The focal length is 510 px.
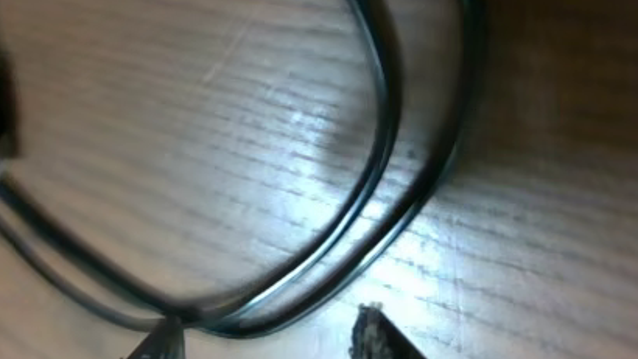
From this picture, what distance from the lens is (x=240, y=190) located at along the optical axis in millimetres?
131

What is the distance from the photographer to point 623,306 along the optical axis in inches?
4.44

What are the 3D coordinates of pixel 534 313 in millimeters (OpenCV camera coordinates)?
(48, 30, 119)

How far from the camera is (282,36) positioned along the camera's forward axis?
4.39 inches

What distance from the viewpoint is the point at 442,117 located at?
0.108 meters

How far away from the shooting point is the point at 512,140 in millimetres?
106

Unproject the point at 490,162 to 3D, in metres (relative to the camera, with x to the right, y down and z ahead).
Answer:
(0.035, -0.004, 0.109)

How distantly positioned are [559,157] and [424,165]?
2.6 centimetres

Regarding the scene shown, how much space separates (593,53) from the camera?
96mm

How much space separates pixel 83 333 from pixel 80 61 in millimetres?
106

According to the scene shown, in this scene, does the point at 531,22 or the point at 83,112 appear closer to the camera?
the point at 531,22

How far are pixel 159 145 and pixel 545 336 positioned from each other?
0.106m

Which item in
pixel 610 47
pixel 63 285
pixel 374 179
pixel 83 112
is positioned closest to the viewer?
pixel 610 47

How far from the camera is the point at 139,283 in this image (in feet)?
0.520

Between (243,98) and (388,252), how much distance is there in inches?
2.01

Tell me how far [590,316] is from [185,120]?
104mm

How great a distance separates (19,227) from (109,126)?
6.5 cm

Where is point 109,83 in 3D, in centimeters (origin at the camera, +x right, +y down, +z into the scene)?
(-5.7, -2.6, 13.1)

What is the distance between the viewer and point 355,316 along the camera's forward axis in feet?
0.446

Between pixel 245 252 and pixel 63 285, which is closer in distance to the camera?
pixel 245 252

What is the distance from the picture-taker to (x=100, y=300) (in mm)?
169

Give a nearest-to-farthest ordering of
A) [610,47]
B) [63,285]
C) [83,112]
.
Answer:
[610,47]
[83,112]
[63,285]

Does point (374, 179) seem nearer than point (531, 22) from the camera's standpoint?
No
